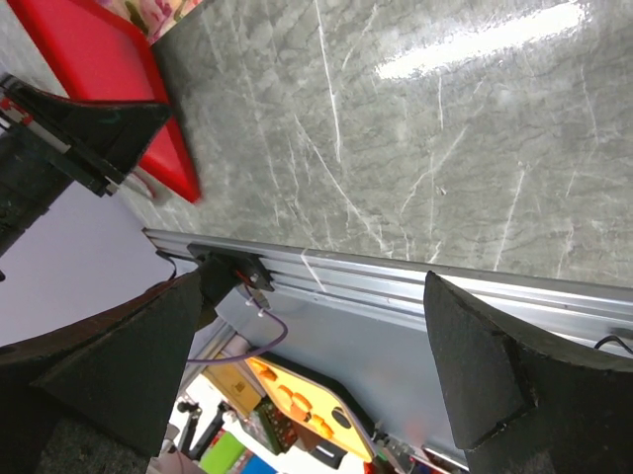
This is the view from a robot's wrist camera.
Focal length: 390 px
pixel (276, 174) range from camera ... 0.36 m
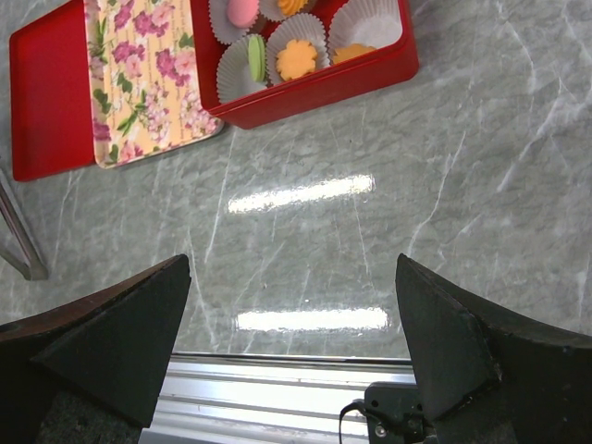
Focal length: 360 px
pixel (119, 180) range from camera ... 0.49 m
